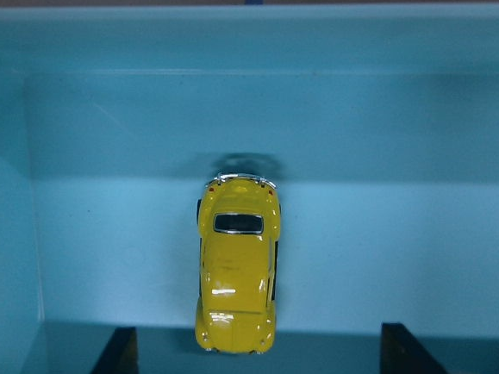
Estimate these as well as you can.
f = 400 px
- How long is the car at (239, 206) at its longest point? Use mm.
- 99 mm.
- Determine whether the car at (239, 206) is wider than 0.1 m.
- No.
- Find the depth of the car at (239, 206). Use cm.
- 20.9 cm.
